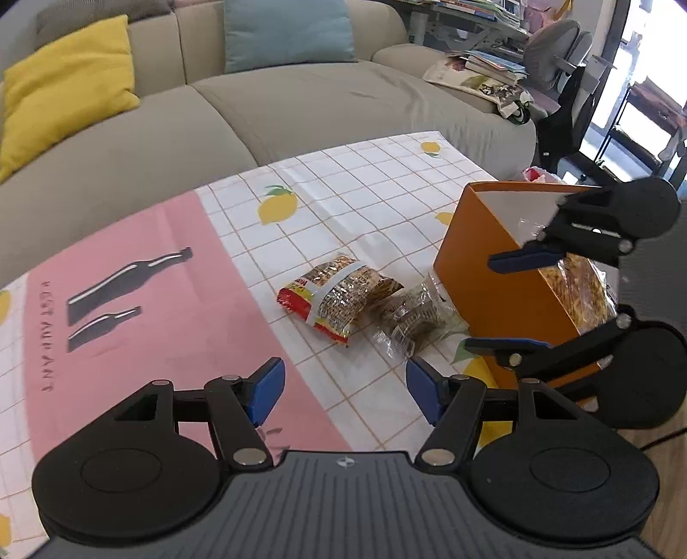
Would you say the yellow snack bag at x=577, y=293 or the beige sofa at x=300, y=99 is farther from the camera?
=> The beige sofa.
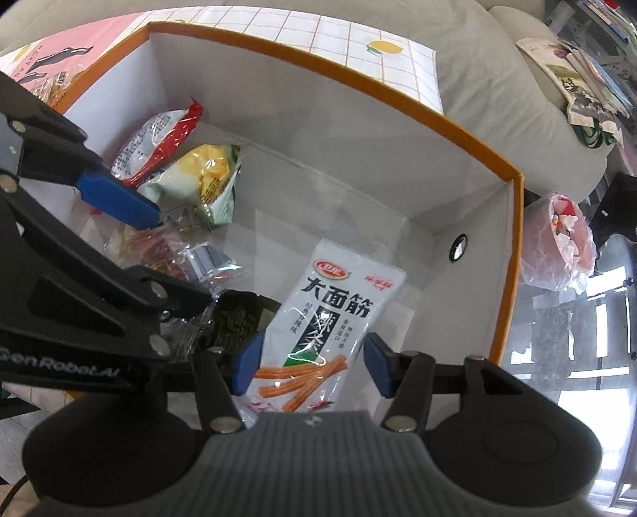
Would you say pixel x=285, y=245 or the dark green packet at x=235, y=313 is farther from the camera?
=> Pixel x=285, y=245.
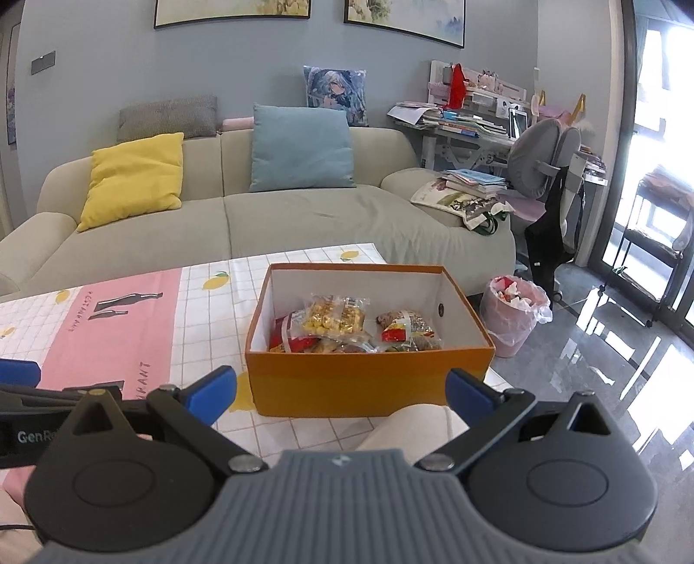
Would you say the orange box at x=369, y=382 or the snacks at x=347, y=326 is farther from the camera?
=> The snacks.
